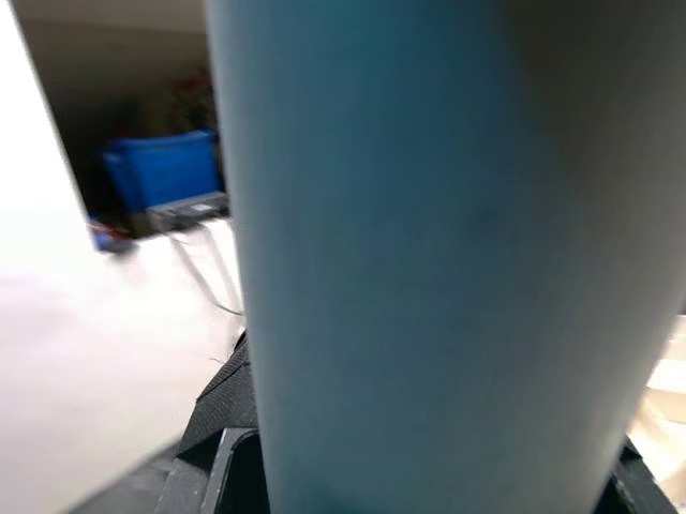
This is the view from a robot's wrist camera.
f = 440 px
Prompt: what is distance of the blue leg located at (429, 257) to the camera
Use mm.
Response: 47

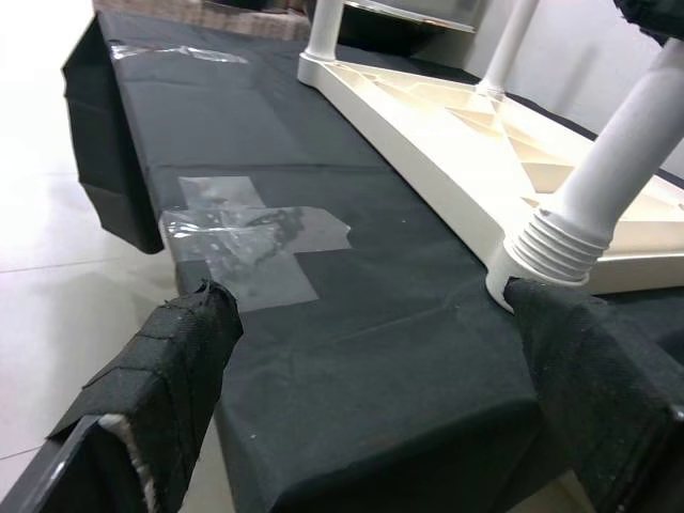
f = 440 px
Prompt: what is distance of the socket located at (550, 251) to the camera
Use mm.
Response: 272

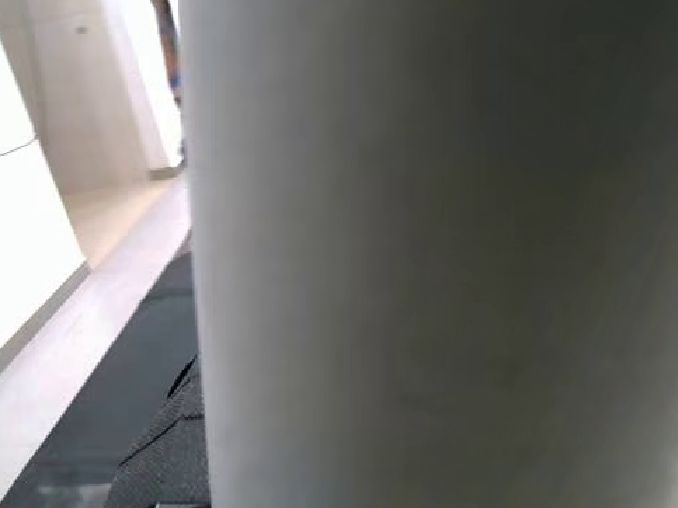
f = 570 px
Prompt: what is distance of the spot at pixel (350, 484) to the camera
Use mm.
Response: 54

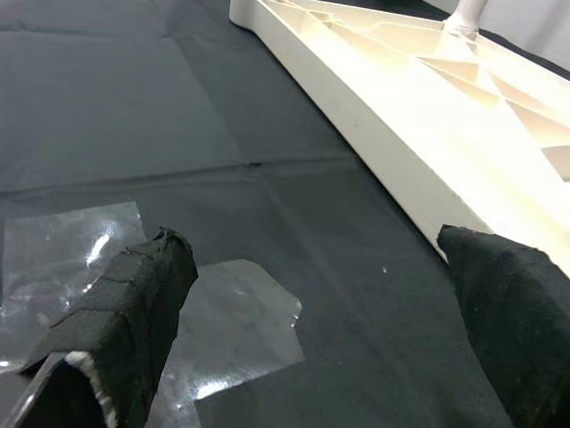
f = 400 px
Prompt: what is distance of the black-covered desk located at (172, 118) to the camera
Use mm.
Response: 249

